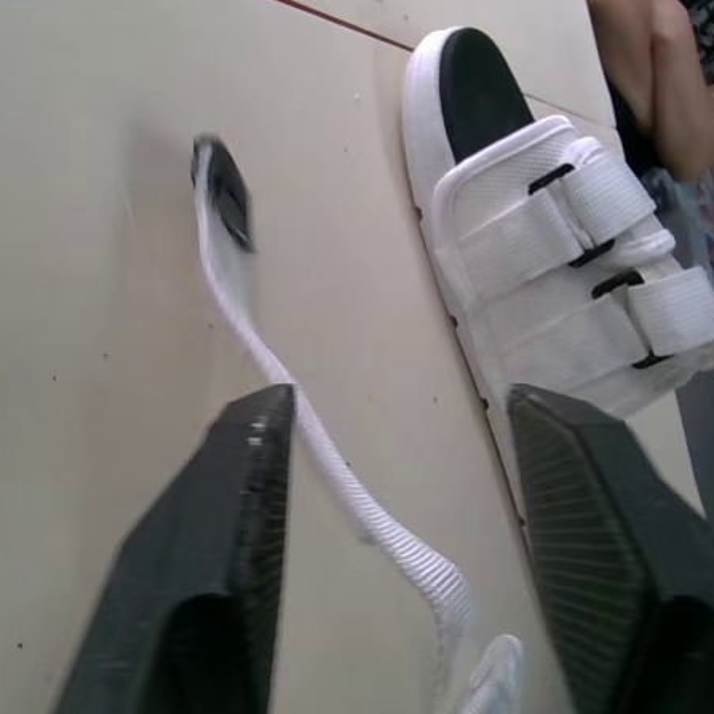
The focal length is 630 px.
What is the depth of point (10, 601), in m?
0.100
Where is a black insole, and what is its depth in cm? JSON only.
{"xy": [486, 109], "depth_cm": 24.4}
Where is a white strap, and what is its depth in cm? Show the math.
Location: (678, 312)
Edge pixels: (664, 279), (689, 348)
Apparent size = √((689 − 664)² + (348 − 279)²) = 73 px
Physical size ≈ 2.4 cm
Depth = focal length × physical size / apparent size = 630 × 2.4 / 73 = 20.7 cm
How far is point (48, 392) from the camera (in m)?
0.112
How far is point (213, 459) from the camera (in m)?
0.074
